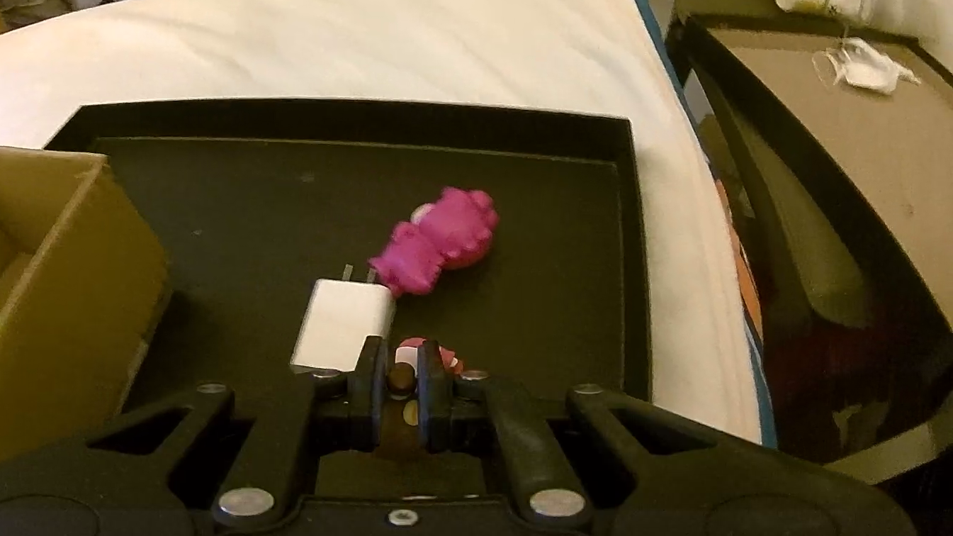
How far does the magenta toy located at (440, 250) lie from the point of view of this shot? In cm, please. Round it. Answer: ~24 cm
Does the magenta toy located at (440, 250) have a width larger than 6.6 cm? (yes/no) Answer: no
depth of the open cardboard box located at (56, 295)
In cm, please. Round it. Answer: ~18 cm
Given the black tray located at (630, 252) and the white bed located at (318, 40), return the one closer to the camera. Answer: the black tray
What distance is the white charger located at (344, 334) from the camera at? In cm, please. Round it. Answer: ~23 cm
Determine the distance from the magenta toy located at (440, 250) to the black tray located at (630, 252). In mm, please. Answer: ~95 mm
